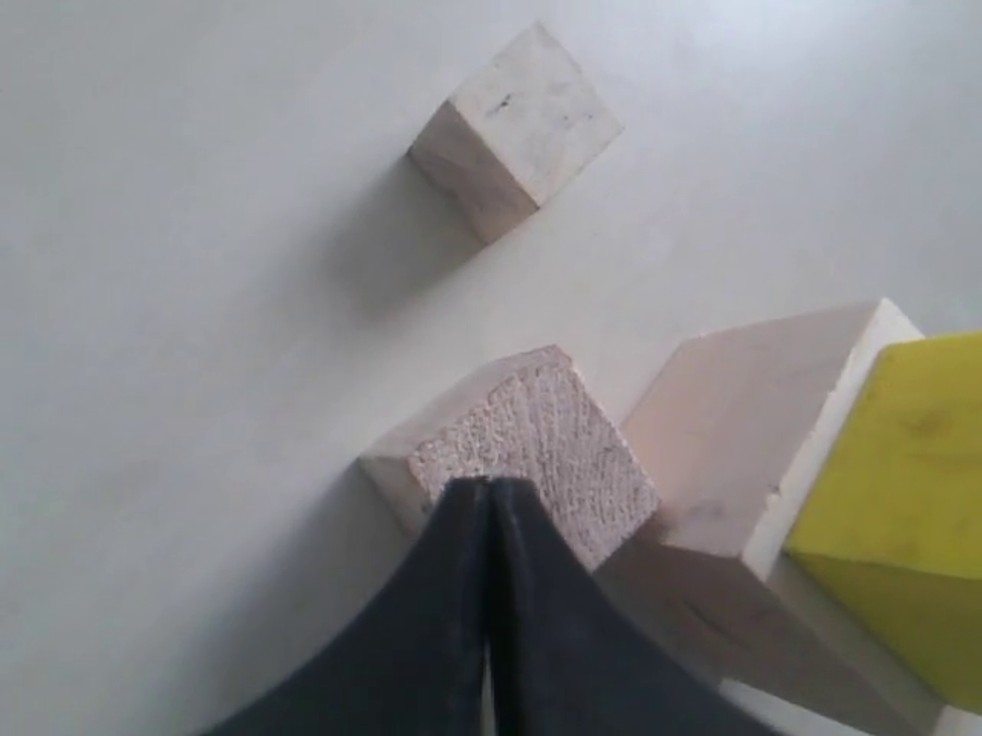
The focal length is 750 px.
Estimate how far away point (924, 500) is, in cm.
14.4
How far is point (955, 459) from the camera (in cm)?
14.5
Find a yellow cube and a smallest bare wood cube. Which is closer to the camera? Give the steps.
Yellow cube: pixel (887, 529), depth ≈ 14.6 cm
Smallest bare wood cube: pixel (527, 121), depth ≈ 20.4 cm
Depths: 14.6 < 20.4
Closer to the camera: yellow cube
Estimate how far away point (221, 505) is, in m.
0.196
